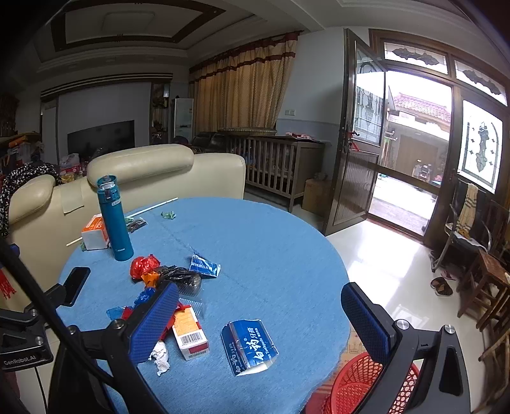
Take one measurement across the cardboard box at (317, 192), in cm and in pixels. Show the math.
Real span ≈ 40.0 cm
Opposite edges: (314, 213), (319, 180)
Span in pixels = sqrt((319 - 314)^2 + (213 - 180)^2) = 33 px
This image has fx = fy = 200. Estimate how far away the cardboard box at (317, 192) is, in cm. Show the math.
Distance from the camera = focal length * real span / span in pixels = 200 * 40.0 / 33 = 242.4 cm
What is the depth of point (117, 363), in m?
0.042
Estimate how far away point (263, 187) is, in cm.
249.0
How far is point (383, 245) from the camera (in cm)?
178.8
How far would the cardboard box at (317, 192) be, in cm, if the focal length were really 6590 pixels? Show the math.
Distance from the camera = focal length * real span / span in pixels = 6590 * 40.0 / 33 = 7987.9 cm
